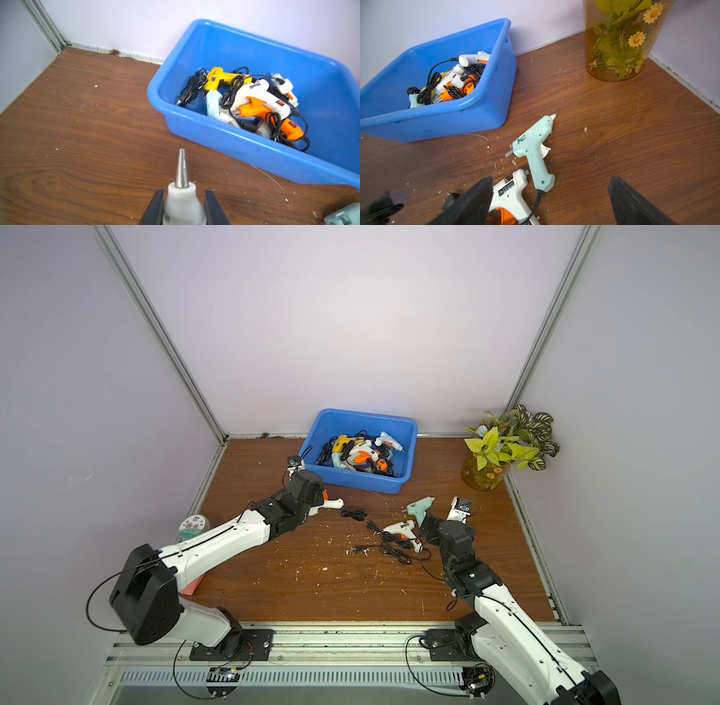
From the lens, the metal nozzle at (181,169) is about 82 millimeters away.
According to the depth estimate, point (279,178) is 281 millimeters from the camera.
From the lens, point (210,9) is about 314 millimeters away.
